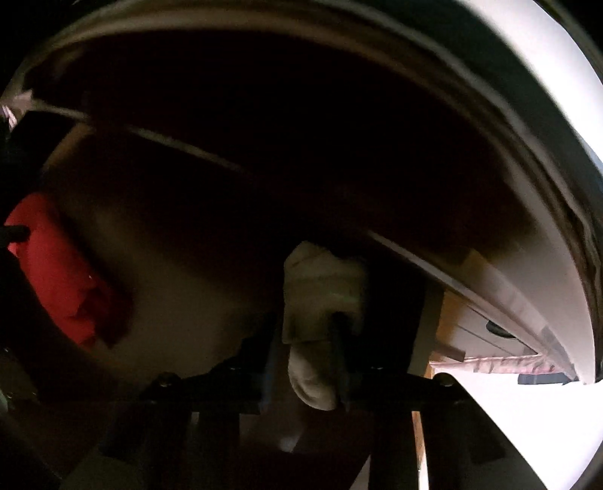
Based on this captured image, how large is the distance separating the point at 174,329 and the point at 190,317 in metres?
0.01

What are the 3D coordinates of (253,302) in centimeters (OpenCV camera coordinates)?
(-3.1, 2.6, 13.8)

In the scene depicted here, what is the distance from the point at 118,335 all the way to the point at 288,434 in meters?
0.13

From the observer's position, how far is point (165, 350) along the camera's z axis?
0.388 ft

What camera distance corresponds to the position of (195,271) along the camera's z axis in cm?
13.2

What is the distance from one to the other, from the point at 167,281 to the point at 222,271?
38 millimetres

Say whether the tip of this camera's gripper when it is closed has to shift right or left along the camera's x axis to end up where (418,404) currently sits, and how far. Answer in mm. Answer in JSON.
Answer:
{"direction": "right", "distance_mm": 32}

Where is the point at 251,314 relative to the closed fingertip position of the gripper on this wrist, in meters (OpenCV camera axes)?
(-0.033, -0.003, 0.007)

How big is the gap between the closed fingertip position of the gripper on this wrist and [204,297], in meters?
0.06

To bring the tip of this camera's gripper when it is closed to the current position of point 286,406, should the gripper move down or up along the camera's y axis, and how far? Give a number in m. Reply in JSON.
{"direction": "down", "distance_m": 0.056}

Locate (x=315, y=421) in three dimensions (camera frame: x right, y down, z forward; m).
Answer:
(0.007, 0.103, 0.121)

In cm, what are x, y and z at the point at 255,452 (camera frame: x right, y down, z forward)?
(-3.2, 12.7, 11.0)

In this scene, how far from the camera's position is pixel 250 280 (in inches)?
5.45

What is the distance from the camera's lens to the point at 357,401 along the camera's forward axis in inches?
2.40

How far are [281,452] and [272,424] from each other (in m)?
0.02

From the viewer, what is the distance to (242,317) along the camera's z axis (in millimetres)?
135

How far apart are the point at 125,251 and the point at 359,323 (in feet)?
0.52

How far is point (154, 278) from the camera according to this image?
0.13 metres

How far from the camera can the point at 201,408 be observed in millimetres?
55

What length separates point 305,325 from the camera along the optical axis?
115 millimetres

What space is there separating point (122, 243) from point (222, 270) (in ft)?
0.26

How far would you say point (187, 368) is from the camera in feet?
0.39
